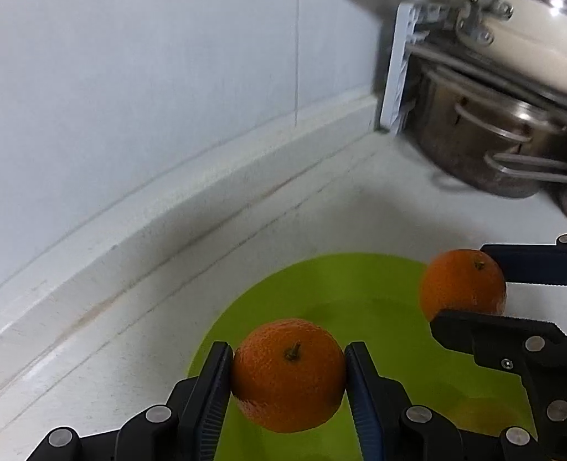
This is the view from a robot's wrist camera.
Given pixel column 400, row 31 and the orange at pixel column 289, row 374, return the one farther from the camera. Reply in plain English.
It would be pixel column 400, row 31.

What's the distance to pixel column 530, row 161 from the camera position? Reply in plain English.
About 25.3 centimeters from the camera.

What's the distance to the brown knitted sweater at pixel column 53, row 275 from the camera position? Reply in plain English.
I can't answer that: there isn't a brown knitted sweater in the photo.

